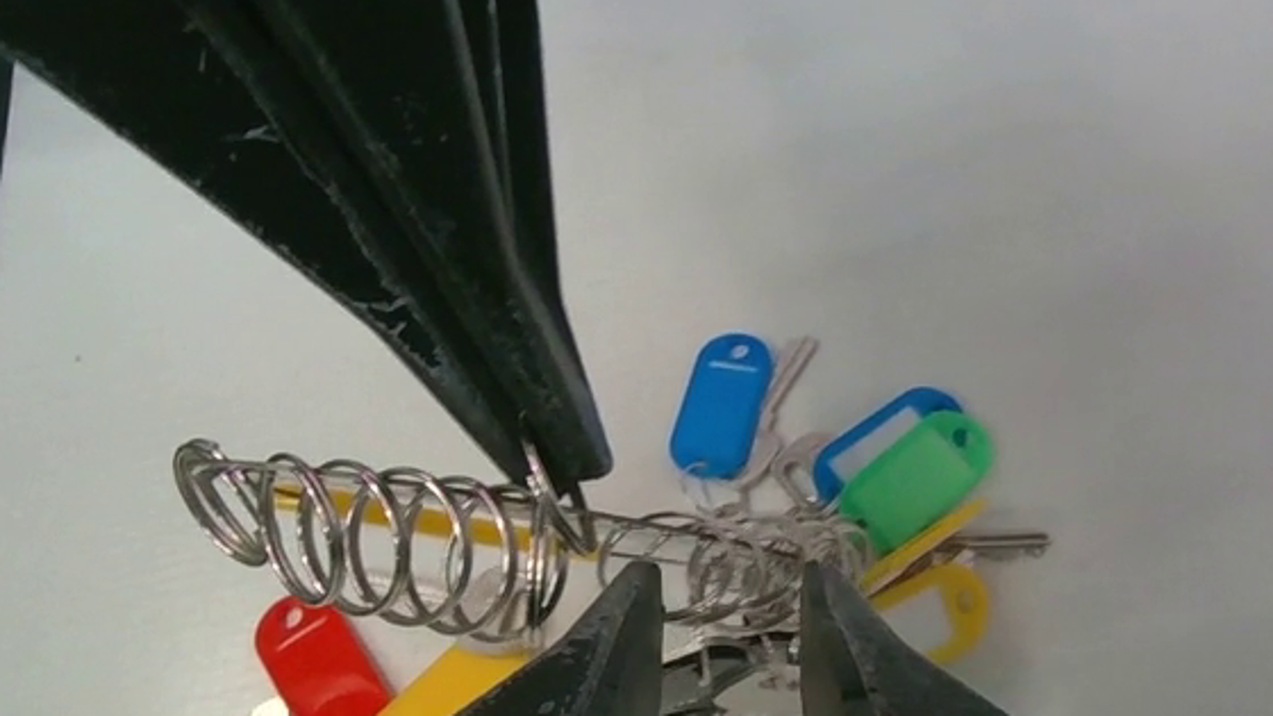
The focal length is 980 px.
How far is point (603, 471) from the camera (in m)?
0.14
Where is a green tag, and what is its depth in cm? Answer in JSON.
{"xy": [921, 478], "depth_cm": 25.8}
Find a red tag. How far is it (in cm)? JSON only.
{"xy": [312, 655], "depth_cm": 24.6}
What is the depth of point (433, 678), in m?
0.24
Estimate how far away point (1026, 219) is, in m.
0.30
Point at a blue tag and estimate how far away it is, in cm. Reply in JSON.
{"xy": [721, 410], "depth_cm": 27.5}
